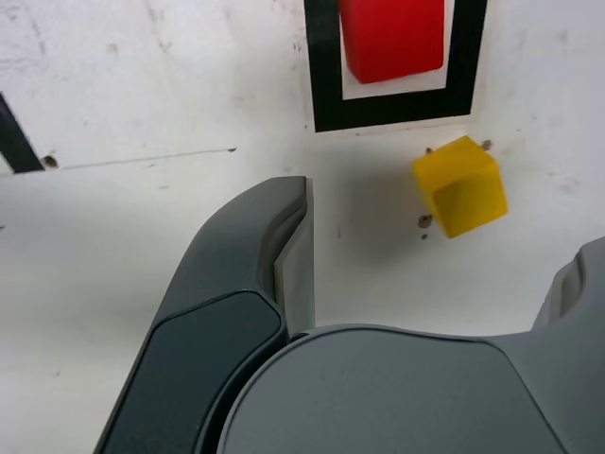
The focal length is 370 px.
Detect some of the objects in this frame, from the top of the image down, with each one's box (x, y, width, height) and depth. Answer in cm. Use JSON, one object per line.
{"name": "red block", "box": [339, 0, 106, 83], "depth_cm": 16.3}
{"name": "yellow cube", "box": [413, 136, 95, 102], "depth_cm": 20.2}

